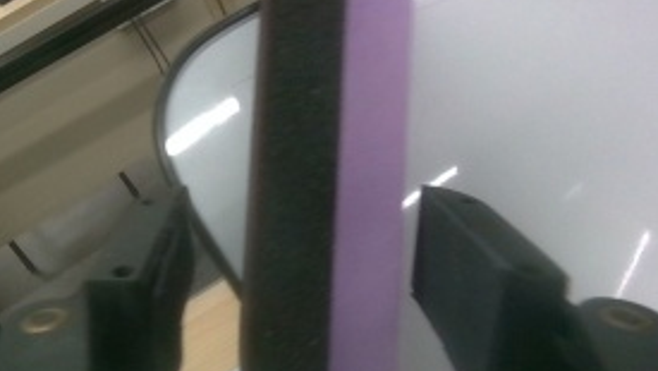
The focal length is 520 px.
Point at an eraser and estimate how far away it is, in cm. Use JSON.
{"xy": [329, 147], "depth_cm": 10.6}
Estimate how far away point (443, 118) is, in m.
0.150
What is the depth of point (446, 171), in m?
0.149
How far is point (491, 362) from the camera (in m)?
0.077
